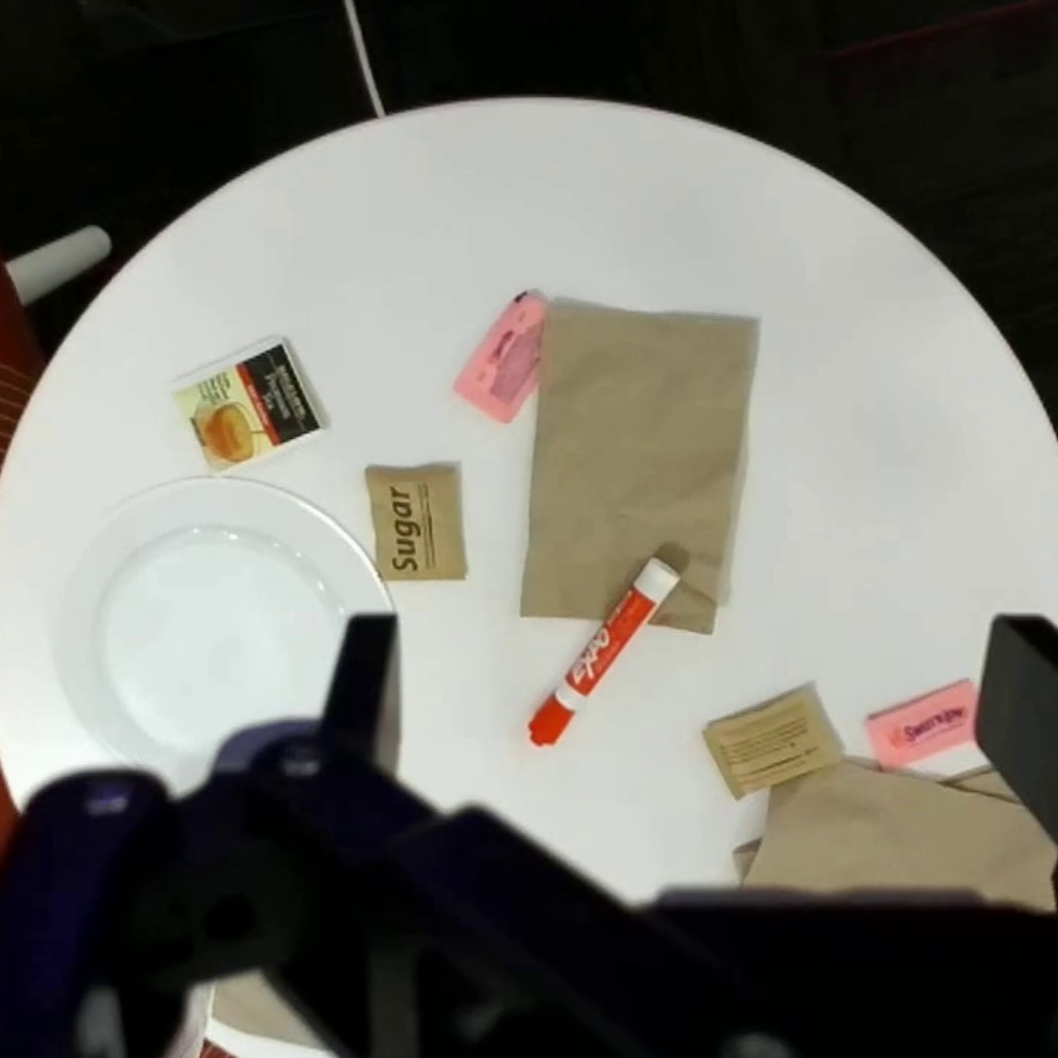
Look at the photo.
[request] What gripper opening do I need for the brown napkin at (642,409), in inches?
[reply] 4.2 inches
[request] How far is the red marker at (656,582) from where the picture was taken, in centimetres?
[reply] 55.7 centimetres
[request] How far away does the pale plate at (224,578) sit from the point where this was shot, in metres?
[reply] 0.571 metres
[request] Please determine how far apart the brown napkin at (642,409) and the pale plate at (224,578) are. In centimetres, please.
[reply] 23.6 centimetres
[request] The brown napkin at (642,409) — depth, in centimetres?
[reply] 54.8 centimetres
